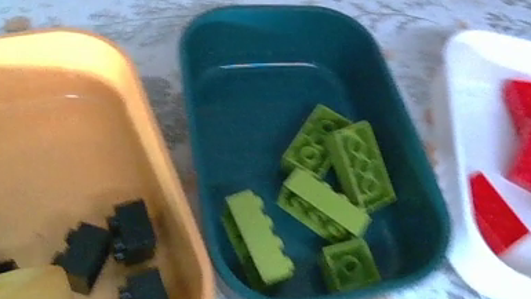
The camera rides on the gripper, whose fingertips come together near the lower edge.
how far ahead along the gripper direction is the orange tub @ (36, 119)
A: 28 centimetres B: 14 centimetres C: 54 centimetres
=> A
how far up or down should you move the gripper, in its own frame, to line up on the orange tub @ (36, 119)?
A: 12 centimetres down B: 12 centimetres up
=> A
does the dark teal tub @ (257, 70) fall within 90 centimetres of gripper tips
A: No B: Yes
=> B
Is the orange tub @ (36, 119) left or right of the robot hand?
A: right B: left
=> B
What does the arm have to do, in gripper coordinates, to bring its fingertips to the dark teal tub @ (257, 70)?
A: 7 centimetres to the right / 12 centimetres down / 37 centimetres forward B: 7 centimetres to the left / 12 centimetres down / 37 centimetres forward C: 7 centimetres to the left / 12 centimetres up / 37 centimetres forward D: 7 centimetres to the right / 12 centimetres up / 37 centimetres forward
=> B
